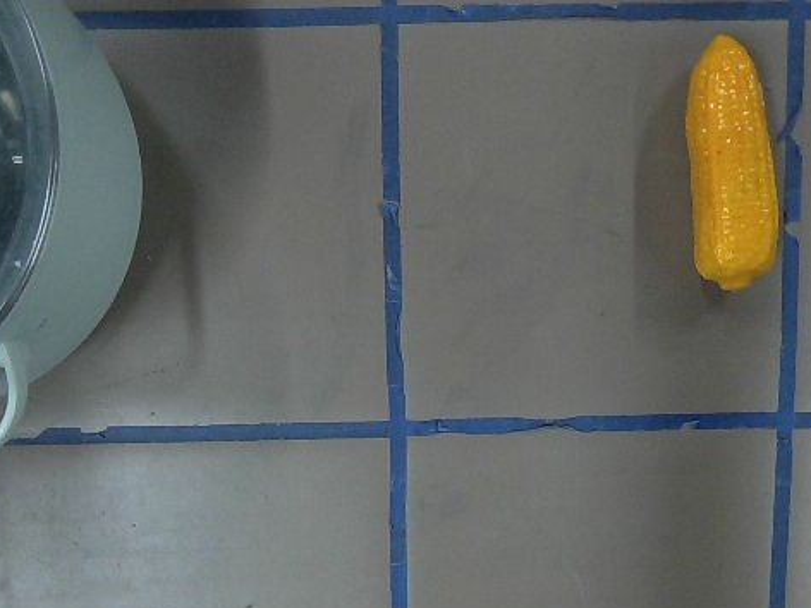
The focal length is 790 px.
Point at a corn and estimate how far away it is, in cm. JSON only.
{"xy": [734, 196], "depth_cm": 42.8}
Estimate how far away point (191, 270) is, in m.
0.464
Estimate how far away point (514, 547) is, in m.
0.487
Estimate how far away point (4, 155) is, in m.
0.421
